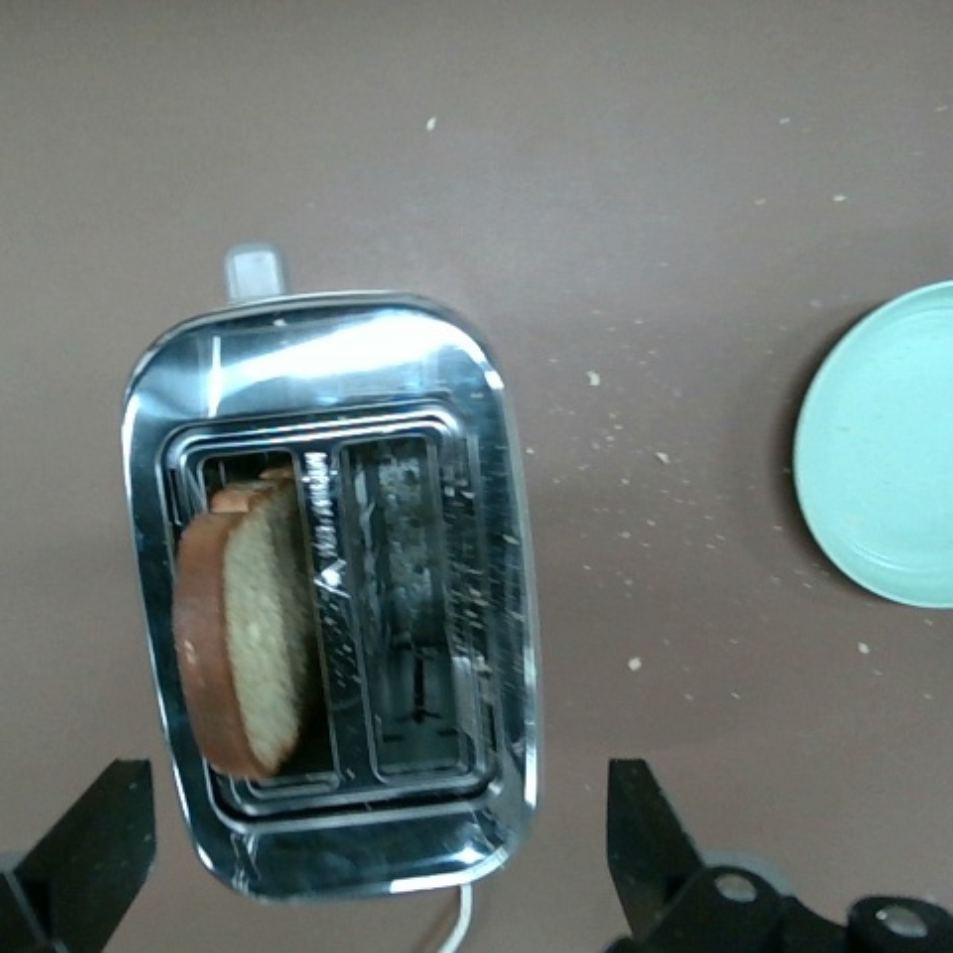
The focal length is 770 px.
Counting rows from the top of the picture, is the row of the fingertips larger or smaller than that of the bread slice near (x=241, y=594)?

Larger

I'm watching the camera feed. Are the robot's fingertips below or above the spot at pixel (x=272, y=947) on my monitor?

Above

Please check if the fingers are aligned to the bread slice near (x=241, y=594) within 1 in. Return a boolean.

False

